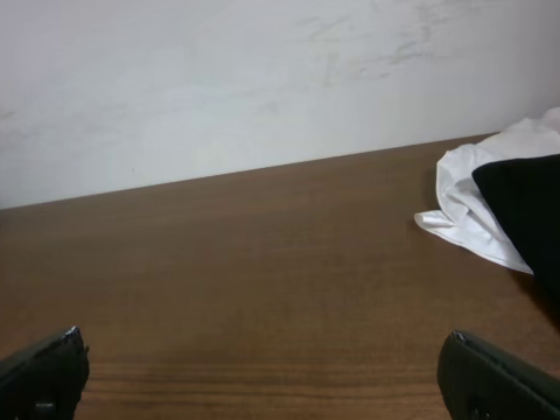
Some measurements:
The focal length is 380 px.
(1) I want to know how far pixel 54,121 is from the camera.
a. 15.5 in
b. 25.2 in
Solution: b
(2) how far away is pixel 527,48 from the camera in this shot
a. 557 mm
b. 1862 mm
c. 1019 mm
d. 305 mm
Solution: a
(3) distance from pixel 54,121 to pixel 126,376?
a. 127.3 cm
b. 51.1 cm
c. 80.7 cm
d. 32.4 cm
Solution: b
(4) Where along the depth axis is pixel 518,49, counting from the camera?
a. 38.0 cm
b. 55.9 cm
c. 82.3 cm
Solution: b
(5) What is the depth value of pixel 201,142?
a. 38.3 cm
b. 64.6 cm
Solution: b
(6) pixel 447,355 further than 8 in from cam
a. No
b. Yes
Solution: a
